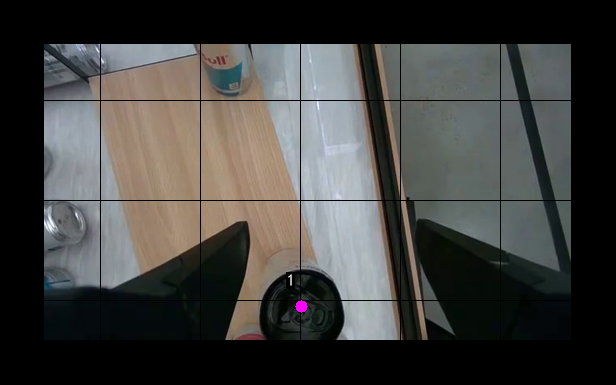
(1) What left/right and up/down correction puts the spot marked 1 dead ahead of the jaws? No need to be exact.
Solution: Go 1 centimeter left and 7 centimeters down.
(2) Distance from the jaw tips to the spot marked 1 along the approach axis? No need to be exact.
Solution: 3 centimeters or so.
